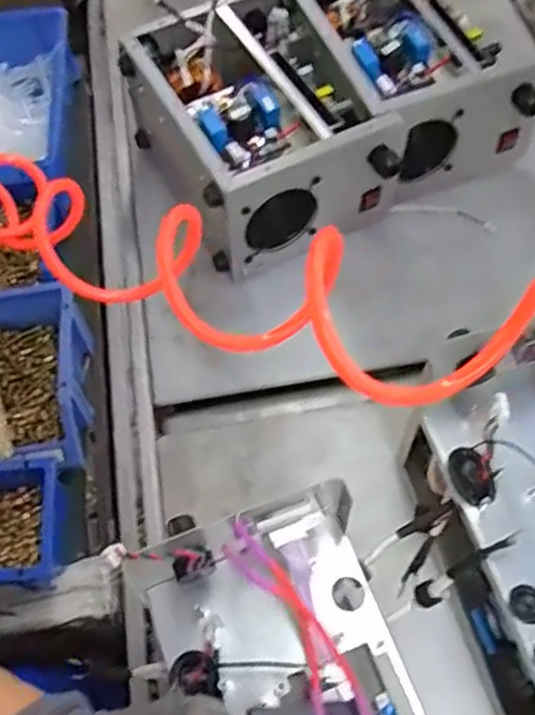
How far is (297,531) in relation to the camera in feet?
1.461

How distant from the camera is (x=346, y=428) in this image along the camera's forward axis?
2.305ft

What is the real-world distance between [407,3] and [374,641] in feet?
2.314

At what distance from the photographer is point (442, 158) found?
2.663ft

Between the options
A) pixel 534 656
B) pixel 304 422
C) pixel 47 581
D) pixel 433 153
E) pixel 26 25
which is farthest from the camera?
pixel 26 25

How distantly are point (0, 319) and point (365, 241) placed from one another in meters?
0.411

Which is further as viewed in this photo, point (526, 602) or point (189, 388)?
point (189, 388)

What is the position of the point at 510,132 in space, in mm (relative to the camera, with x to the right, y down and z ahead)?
(286, -264, 813)

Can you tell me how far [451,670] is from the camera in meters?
0.608

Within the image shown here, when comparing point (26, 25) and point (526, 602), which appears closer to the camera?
point (526, 602)

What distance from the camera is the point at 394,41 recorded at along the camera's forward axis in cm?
79.1

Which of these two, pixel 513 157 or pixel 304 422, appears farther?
pixel 513 157

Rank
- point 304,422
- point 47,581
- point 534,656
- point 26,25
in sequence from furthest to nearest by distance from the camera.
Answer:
point 26,25 → point 304,422 → point 47,581 → point 534,656

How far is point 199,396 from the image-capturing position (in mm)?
752

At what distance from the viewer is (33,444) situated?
0.646 metres

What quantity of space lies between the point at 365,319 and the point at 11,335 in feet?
1.229

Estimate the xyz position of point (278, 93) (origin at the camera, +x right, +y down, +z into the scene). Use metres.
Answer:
(0.012, -0.280, 0.741)

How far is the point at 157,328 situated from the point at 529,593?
46.2 cm

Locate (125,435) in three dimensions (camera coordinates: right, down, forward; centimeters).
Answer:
(-14.7, 8.1, 71.8)

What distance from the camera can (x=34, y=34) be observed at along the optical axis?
0.908 meters

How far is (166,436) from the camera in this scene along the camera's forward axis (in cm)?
71.5

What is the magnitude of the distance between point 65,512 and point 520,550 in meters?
0.385

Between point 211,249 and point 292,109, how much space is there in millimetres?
173
